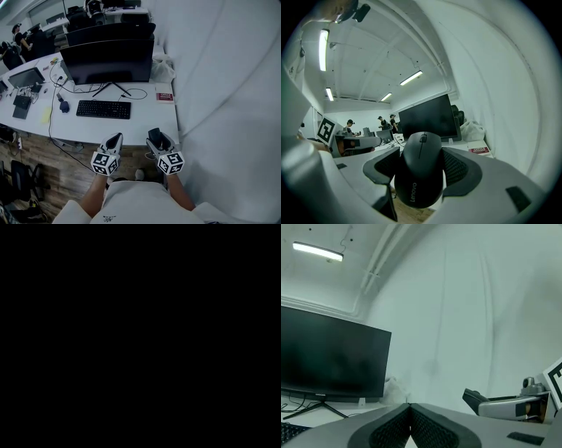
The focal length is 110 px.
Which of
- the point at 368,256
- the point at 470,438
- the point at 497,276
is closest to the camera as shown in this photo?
the point at 470,438

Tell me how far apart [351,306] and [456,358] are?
3025mm

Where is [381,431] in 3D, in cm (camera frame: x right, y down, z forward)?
(-2.6, 6.3, 5.4)

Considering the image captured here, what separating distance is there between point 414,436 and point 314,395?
0.517 metres

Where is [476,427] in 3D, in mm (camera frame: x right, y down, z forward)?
(39, 60, 56)

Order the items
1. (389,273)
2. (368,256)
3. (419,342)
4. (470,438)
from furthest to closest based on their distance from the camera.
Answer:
1. (389,273)
2. (368,256)
3. (419,342)
4. (470,438)

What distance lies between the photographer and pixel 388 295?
188.5 cm

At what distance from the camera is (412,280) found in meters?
1.218

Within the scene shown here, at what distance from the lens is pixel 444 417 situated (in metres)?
0.071

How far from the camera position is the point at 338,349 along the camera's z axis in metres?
0.393

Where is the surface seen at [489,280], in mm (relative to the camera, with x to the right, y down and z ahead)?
(343, -286, 495)

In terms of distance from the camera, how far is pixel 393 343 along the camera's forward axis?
1138 mm

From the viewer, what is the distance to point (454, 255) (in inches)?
29.84

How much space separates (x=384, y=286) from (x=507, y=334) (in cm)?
260.6

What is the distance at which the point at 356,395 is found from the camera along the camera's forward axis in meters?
0.412

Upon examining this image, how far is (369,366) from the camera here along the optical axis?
0.476 metres

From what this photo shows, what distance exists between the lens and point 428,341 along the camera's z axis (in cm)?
72.7

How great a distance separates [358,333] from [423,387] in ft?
1.593

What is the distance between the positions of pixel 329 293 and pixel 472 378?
333.7 centimetres

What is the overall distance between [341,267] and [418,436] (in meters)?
3.458

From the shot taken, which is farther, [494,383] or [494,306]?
[494,306]

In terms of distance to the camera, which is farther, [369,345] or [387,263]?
[387,263]

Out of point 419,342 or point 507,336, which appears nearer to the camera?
point 507,336
